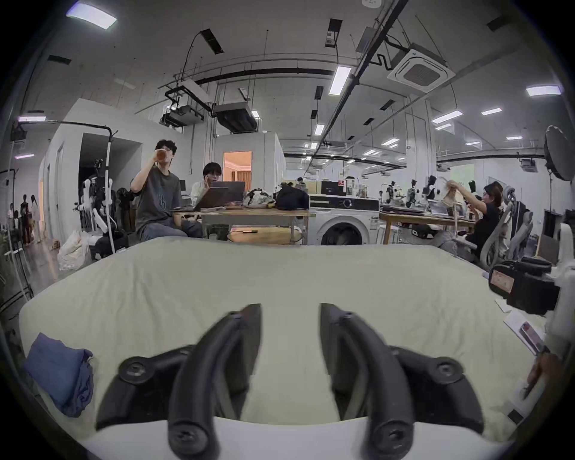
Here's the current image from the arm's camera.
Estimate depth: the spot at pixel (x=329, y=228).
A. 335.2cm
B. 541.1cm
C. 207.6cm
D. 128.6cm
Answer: D. 128.6cm
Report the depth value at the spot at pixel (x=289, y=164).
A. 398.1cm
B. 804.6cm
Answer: B. 804.6cm
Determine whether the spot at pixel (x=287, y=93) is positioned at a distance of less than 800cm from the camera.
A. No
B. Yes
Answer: B. Yes
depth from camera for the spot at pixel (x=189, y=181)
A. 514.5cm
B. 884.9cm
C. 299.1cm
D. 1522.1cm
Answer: A. 514.5cm
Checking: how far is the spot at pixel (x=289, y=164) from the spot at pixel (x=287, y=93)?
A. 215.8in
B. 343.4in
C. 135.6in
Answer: C. 135.6in
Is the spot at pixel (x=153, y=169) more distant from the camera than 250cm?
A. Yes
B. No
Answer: B. No
